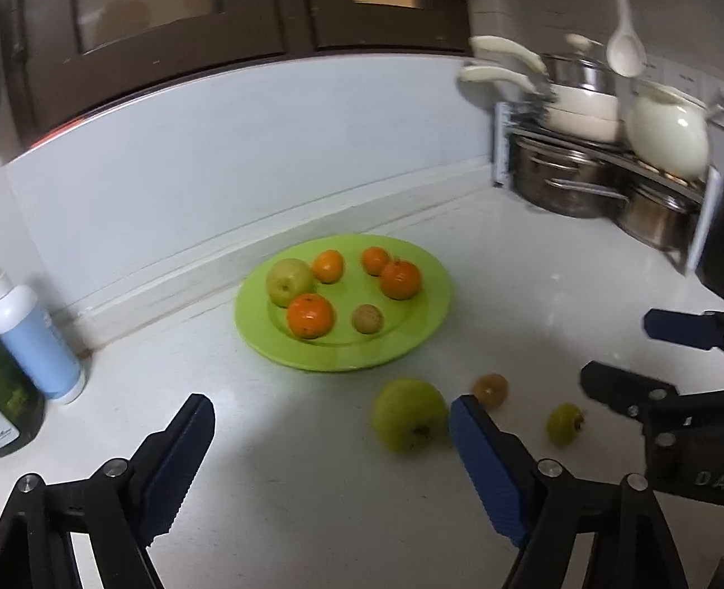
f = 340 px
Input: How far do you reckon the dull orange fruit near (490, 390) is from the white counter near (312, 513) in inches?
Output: about 5.8 in
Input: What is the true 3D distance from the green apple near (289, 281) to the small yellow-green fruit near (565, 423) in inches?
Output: about 10.6 in
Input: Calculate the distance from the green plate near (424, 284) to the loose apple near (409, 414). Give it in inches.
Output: about 7.0 in
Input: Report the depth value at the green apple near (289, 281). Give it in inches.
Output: about 12.8 in
